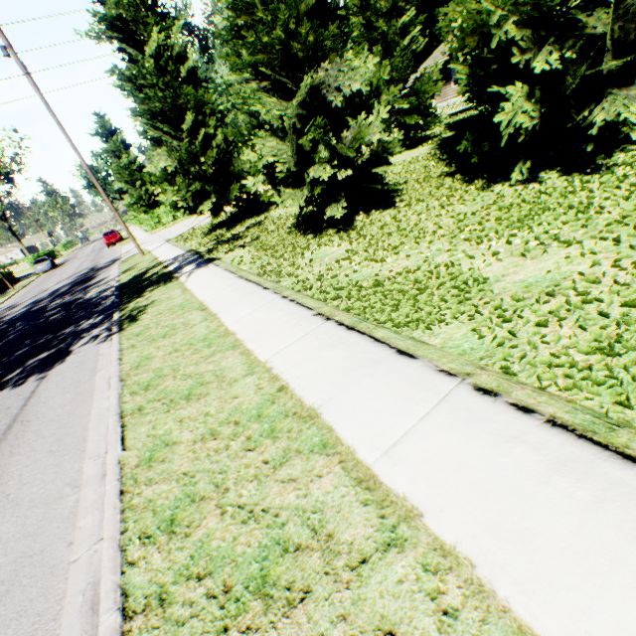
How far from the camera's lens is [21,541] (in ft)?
10.6

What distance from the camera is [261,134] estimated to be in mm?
7523

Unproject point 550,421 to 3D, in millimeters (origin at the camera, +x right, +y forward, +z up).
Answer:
(1686, 2311, -755)

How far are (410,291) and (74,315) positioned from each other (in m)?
12.5

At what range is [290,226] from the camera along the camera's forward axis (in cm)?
1188

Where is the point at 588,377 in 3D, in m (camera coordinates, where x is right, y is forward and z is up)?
(2.19, 2.57, -0.48)

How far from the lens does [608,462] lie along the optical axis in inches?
77.7

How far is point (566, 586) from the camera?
62.6 inches

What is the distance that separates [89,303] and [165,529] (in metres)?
12.8

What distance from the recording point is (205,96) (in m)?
13.7

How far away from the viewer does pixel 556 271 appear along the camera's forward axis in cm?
395

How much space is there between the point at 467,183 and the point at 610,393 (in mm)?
7531

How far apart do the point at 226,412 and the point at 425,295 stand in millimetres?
3014

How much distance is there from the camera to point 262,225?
45.5 feet

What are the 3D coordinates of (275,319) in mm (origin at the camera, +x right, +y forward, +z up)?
(-707, 5324, -25)

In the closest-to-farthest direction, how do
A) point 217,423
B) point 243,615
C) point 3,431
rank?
point 243,615 → point 217,423 → point 3,431

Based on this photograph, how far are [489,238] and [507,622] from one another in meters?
4.99

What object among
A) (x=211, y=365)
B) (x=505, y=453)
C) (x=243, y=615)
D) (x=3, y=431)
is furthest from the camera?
(x=3, y=431)

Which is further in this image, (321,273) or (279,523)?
(321,273)

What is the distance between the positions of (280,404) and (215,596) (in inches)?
65.1

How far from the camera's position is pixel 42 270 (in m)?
36.8

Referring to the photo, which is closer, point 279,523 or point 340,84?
point 279,523
